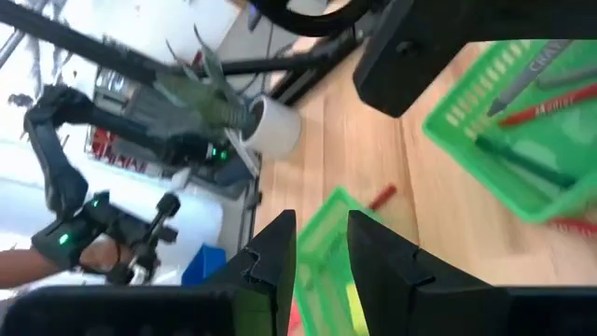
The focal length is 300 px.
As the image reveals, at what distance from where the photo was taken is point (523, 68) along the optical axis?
0.229m

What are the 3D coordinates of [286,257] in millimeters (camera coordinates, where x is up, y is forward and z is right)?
(-21, 72, -2)

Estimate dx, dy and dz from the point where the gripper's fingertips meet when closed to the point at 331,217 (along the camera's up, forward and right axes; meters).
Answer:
(-0.033, 0.220, 0.030)

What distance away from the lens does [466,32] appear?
7.0 cm

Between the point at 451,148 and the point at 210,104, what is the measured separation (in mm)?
350

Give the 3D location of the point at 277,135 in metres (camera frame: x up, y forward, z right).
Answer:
(0.058, 0.514, -0.029)

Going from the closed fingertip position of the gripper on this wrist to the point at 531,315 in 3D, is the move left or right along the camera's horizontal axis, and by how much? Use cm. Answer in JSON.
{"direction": "right", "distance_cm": 1.8}

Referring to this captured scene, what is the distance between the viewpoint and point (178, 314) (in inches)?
1.39

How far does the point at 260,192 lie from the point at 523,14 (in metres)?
0.531

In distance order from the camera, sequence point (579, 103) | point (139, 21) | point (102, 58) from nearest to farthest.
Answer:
point (579, 103), point (102, 58), point (139, 21)

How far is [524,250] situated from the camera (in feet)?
0.688

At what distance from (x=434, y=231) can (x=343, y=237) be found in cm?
10.6

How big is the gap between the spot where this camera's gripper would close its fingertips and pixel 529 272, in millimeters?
185

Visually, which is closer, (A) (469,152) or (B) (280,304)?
(B) (280,304)

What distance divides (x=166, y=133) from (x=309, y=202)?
0.479 metres

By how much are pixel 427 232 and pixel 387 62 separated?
0.756 feet

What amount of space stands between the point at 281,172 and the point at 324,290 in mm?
257

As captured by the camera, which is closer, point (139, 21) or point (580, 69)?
point (580, 69)

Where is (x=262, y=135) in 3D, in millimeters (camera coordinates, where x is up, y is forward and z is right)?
(57, 505, -53)

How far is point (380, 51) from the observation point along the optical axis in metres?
0.083

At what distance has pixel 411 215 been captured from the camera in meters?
0.294

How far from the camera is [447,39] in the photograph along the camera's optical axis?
7.3cm

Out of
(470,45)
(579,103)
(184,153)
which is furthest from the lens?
(184,153)

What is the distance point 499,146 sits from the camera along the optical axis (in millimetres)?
243

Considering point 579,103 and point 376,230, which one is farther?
point 579,103

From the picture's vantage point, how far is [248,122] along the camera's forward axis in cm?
51.8

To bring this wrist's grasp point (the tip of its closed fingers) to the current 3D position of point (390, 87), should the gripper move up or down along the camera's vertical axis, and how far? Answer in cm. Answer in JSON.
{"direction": "up", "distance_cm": 4.4}
